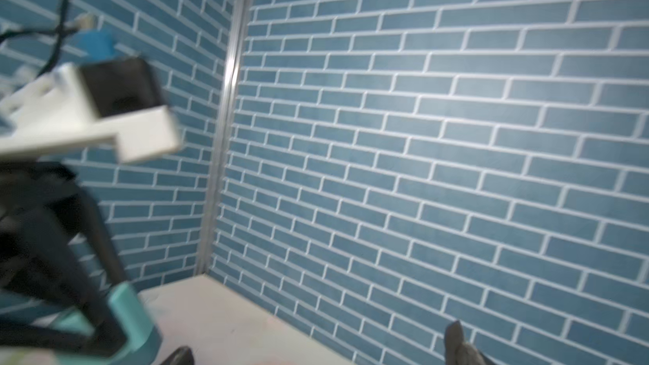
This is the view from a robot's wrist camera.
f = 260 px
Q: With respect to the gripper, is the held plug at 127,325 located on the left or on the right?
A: left
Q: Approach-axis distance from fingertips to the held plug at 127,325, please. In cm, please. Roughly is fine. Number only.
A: 4
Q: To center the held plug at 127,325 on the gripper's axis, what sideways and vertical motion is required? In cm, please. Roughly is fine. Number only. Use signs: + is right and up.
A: (-11, -3)
